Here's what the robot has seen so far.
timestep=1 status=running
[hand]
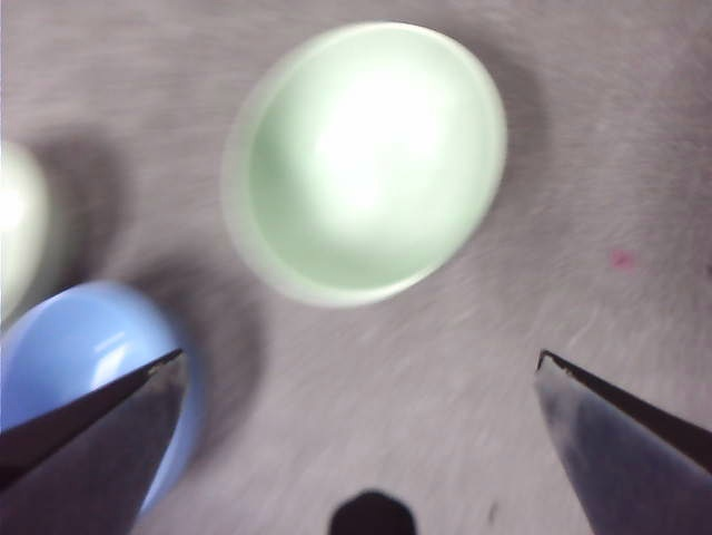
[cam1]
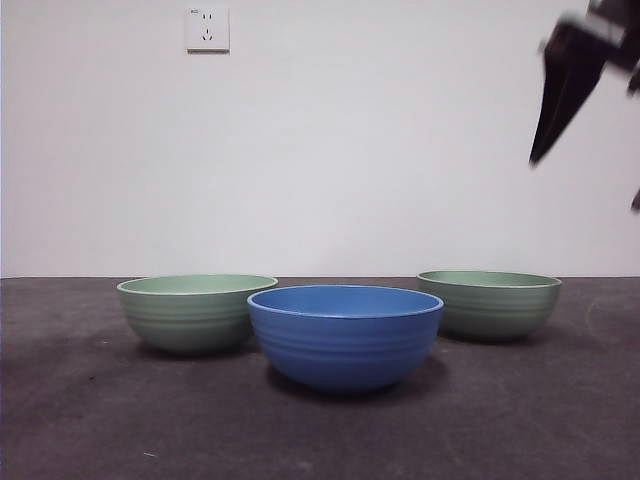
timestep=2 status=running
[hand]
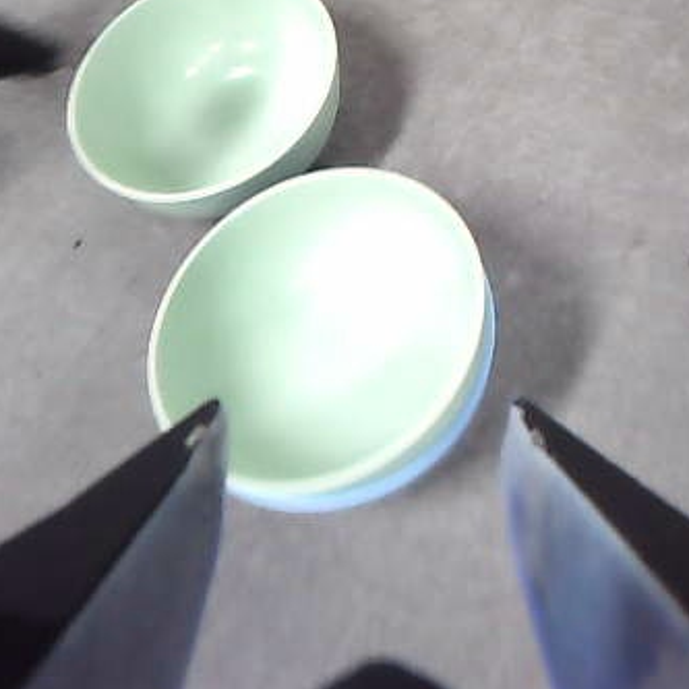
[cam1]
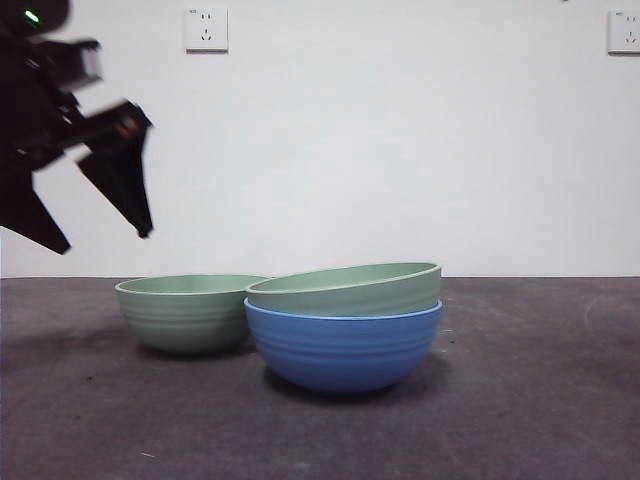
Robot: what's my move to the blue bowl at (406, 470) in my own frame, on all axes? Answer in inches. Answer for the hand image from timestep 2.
0.6 inches to the right; 4.8 inches down; 6.4 inches forward

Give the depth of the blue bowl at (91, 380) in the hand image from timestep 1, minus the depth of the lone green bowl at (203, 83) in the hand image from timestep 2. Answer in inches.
-6.9 inches

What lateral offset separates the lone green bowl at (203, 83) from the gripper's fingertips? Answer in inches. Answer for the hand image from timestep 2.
3.4 inches to the left

